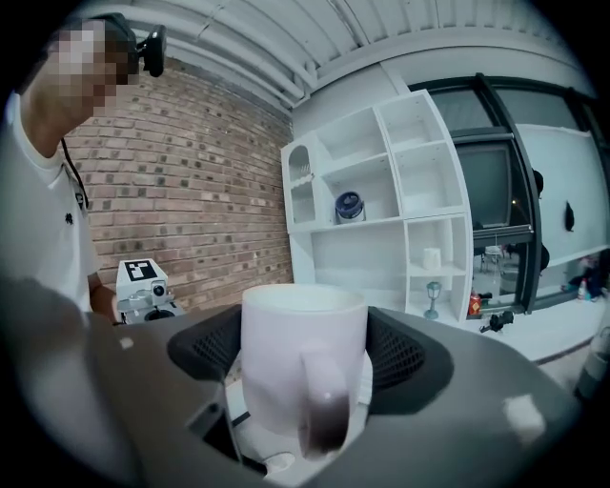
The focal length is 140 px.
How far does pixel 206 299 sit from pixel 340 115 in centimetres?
166.8

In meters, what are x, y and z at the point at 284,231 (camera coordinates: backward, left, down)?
(-1.153, 0.170, -0.076)

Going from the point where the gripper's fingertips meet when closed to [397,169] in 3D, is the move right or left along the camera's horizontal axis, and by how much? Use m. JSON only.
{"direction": "right", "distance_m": 0.439}

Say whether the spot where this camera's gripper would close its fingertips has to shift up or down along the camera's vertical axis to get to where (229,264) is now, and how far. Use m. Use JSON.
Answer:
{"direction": "down", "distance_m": 0.086}

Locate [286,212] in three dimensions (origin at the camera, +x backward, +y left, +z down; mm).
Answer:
(-991, 134, -200)

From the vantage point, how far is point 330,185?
35.64 inches

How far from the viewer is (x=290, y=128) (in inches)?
50.60

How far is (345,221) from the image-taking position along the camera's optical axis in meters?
0.846

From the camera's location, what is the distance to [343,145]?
3.112ft

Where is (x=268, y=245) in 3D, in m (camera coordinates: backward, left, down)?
(-1.014, 0.267, 0.035)

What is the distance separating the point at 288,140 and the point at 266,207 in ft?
2.595

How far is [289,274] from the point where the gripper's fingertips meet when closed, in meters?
1.086

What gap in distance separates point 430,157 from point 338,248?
0.831 m

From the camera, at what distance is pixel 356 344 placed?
6.3 cm

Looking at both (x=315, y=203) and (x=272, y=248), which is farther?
(x=272, y=248)

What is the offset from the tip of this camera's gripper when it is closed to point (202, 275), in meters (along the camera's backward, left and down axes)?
(-0.536, 0.526, 0.131)

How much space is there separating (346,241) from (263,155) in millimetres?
921

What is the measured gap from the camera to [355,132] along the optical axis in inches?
32.17

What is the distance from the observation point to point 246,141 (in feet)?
2.887

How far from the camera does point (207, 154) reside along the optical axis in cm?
66.8

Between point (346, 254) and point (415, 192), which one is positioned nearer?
point (415, 192)

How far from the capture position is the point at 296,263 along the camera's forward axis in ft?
3.373

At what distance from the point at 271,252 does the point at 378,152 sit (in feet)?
3.363

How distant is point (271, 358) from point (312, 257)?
113.0 cm

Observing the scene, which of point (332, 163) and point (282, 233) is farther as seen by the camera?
point (282, 233)
